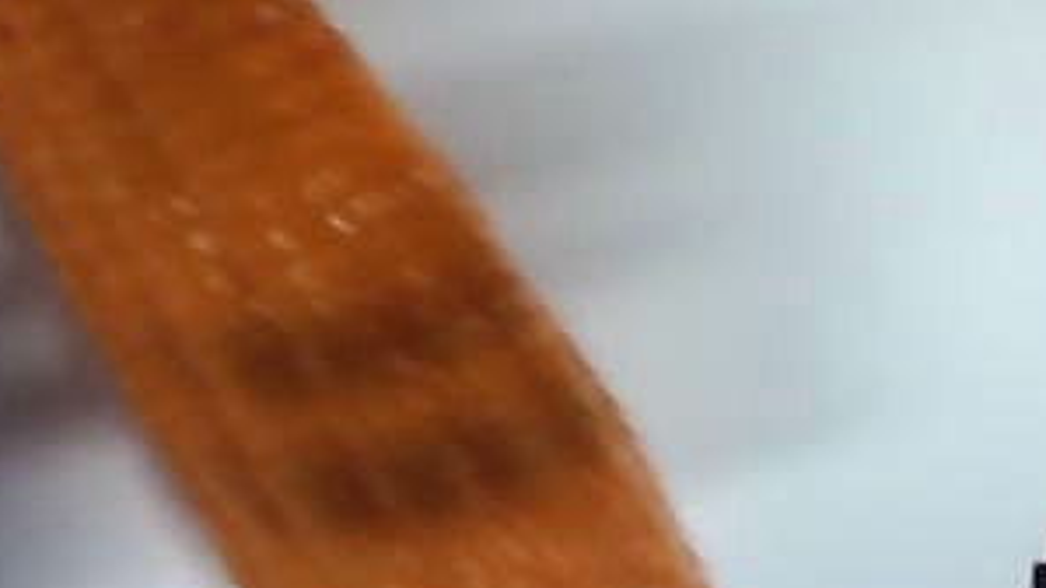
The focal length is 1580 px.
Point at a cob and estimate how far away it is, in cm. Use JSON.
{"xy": [323, 435], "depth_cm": 15.8}
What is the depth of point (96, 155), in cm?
16.2
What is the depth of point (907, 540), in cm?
23.9
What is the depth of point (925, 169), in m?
0.237
